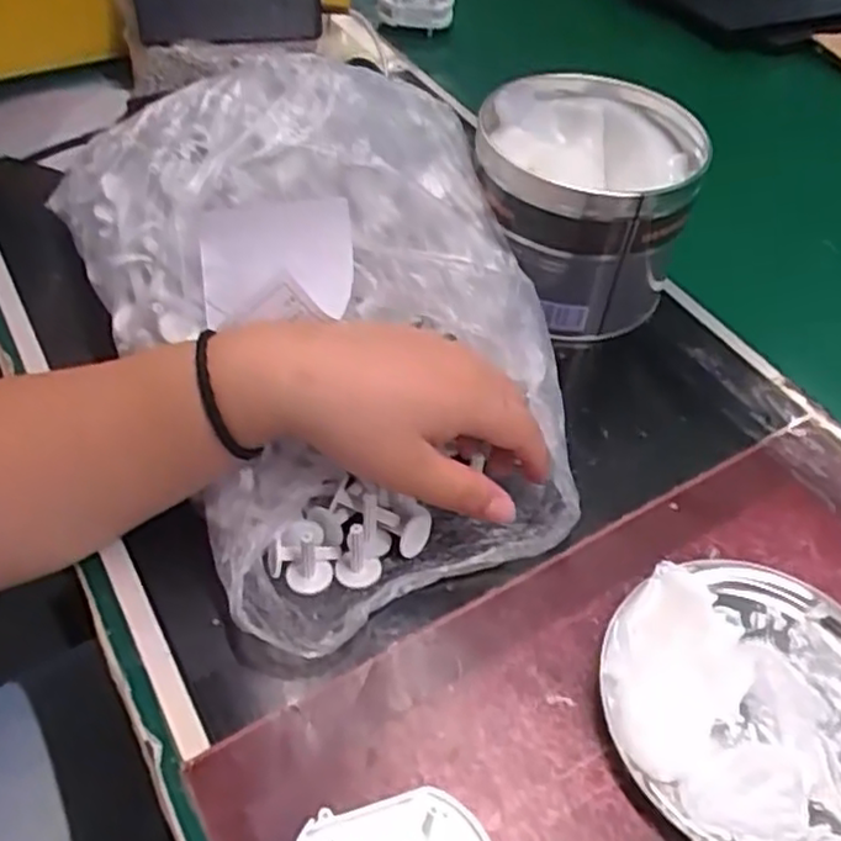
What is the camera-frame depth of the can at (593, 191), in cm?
48.3
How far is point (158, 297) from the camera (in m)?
0.33
